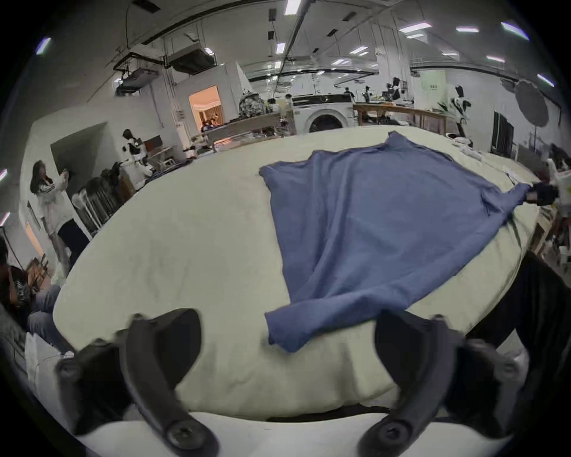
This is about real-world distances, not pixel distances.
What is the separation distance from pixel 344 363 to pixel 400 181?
36.2 cm

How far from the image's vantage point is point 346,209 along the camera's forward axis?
0.268 meters

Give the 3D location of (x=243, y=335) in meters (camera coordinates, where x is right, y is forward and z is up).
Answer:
(-0.043, 0.146, -0.107)

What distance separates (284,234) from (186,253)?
0.540 ft

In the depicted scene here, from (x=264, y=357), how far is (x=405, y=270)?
0.188 metres

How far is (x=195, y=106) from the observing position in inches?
176.89

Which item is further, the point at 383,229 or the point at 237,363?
the point at 383,229

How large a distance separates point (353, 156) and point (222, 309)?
0.475 metres

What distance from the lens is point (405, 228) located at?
8.53 inches

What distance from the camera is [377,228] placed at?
22.7cm

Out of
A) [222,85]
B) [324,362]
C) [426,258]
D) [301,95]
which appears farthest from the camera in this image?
[222,85]

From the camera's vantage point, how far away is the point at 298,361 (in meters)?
0.121

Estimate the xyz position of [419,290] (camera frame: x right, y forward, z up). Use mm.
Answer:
(153, 147, -70)

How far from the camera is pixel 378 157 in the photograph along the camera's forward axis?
1.374ft

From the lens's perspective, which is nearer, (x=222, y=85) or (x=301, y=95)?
(x=301, y=95)

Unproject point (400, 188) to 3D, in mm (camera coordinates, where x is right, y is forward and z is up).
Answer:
(234, 289, 82)

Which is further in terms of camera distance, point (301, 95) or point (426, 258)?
point (301, 95)

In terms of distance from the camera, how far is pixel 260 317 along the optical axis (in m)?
0.160

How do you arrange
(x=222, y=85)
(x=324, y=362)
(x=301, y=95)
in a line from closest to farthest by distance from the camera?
(x=324, y=362) < (x=301, y=95) < (x=222, y=85)

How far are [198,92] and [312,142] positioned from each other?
21.197 feet

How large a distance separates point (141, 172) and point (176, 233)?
3.785 meters

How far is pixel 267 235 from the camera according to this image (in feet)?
0.828

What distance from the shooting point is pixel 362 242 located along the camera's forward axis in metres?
0.214
